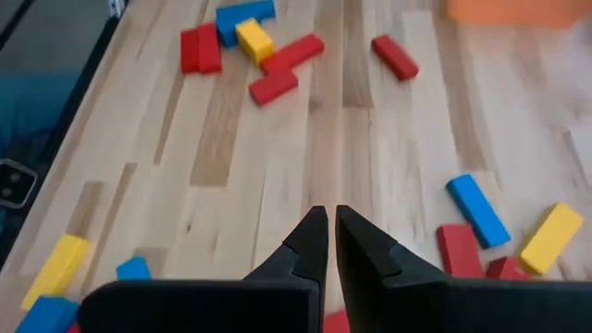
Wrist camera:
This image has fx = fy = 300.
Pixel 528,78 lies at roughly 38.3 cm from the camera.
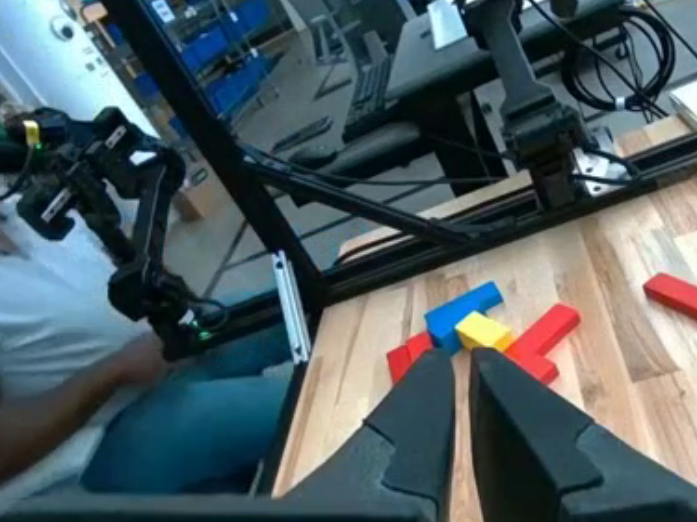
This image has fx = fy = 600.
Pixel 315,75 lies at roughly 516.7 cm from the camera.
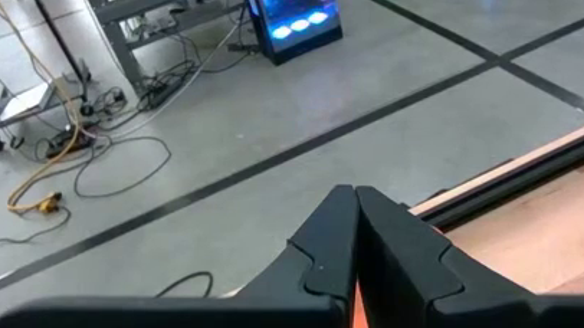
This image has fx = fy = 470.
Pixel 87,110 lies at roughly 274.0 cm from the camera.
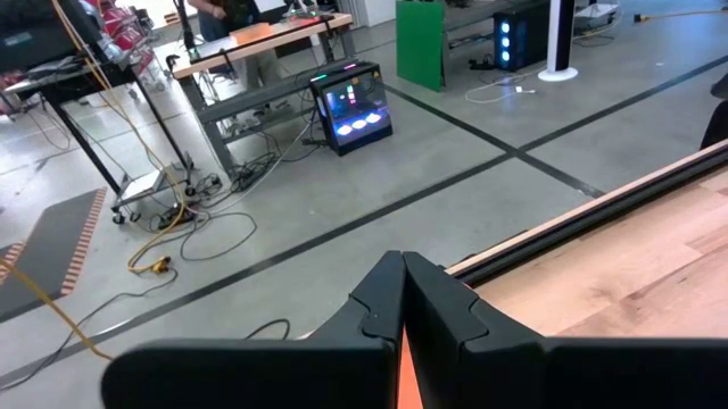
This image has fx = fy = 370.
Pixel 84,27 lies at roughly 210.7 cm from the camera.
